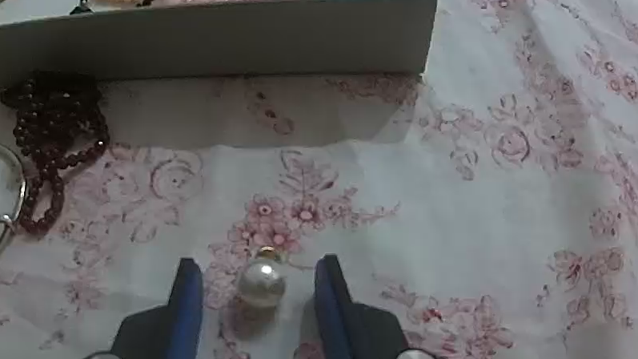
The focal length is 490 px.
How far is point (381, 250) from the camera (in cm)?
13.5
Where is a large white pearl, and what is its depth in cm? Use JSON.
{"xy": [263, 283], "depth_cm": 12.5}
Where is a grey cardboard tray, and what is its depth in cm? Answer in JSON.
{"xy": [371, 30], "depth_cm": 16.2}
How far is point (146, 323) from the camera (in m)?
0.093
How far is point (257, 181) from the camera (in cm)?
15.4
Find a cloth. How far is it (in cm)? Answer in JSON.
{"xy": [632, 185], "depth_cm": 13.7}
